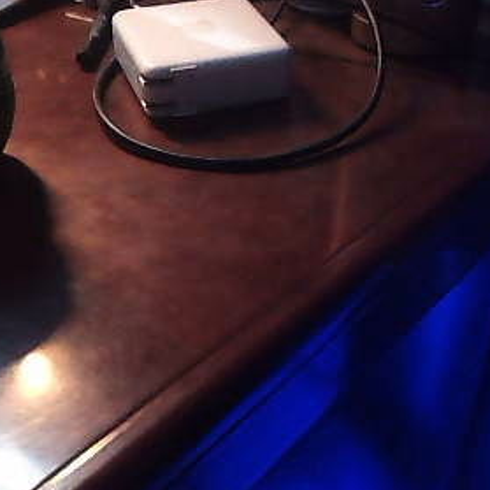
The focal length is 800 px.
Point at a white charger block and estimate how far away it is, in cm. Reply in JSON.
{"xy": [199, 55], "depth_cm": 40.0}
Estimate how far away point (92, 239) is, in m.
0.324
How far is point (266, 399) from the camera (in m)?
0.278
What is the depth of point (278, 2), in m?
0.540
